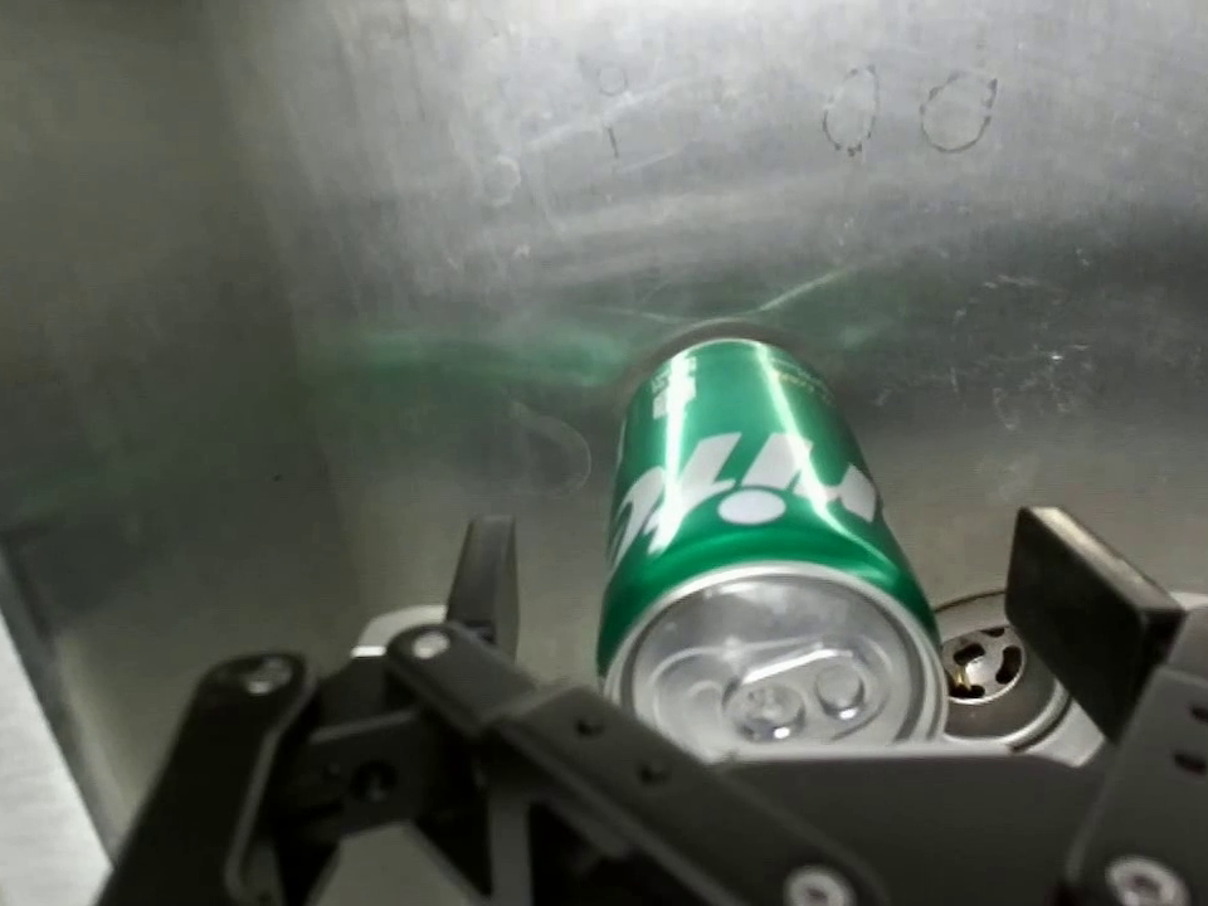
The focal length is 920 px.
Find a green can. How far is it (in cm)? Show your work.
Pixel: (768, 649)
Opposite edges: (611, 570), (889, 530)
Size in the image = √((889 − 611)² + (570 − 530)²) = 281 px
Physical size ≈ 4.7 cm
Distance from the camera = focal length × physical size / size in the image = 920 × 4.7 / 281 = 15.4 cm
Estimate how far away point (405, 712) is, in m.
0.112
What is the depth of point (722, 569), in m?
0.143
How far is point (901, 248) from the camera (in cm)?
22.6
